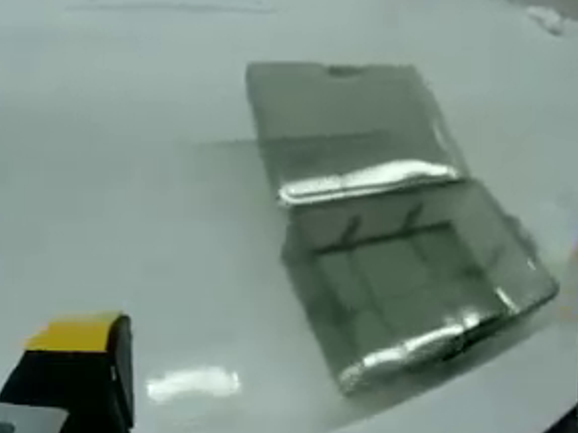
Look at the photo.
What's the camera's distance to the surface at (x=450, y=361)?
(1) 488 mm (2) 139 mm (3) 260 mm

3

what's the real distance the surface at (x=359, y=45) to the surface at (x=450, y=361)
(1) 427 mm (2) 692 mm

1

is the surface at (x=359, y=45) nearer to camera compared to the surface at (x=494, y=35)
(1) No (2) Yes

2

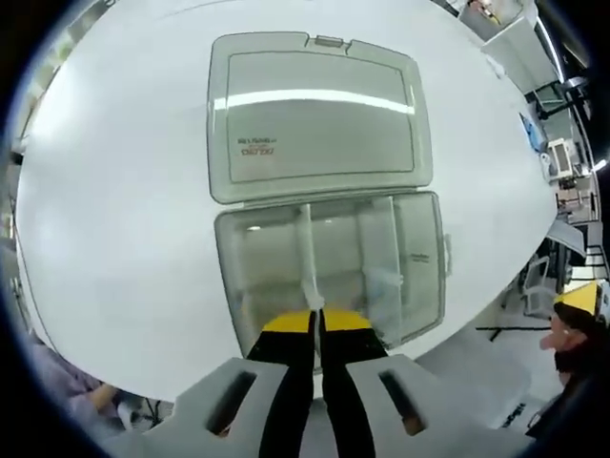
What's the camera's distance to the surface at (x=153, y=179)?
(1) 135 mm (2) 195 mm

1

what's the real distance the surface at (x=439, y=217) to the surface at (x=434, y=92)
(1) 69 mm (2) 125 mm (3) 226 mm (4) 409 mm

3

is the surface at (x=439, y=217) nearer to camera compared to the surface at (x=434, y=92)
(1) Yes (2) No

1

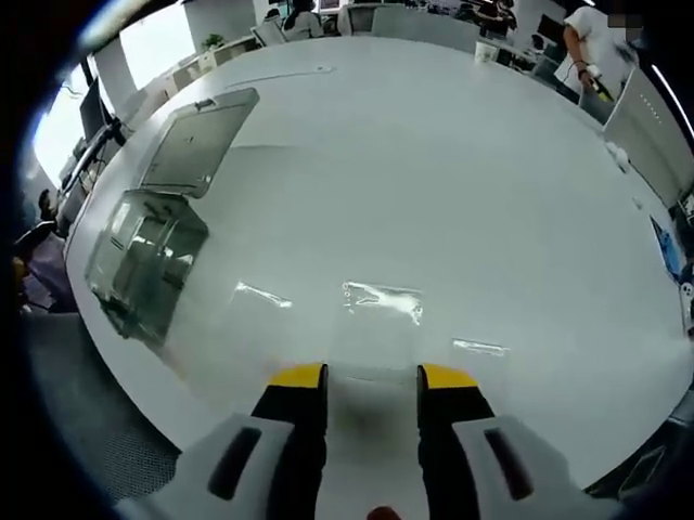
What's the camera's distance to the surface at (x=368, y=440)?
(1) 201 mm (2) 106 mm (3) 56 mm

2

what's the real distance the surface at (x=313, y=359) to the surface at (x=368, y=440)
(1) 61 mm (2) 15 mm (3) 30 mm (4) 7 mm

1

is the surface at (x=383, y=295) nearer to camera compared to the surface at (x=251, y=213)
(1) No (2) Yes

2

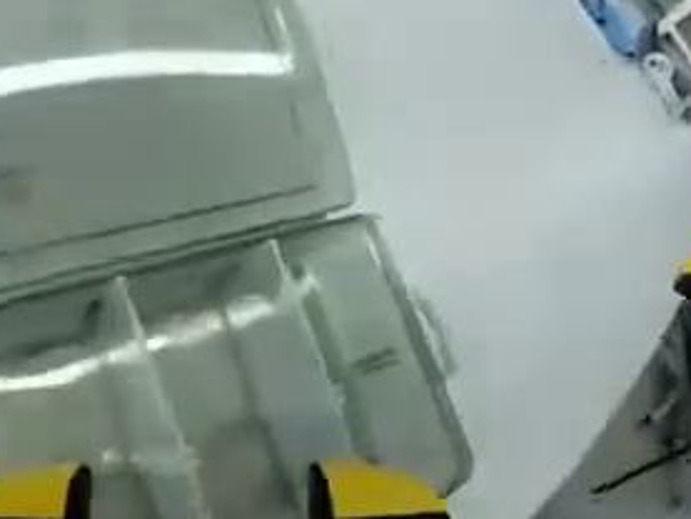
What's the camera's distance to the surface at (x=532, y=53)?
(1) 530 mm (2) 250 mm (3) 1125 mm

1

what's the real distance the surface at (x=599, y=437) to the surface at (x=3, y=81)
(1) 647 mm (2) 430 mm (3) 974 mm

2

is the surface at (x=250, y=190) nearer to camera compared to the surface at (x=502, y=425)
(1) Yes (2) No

1

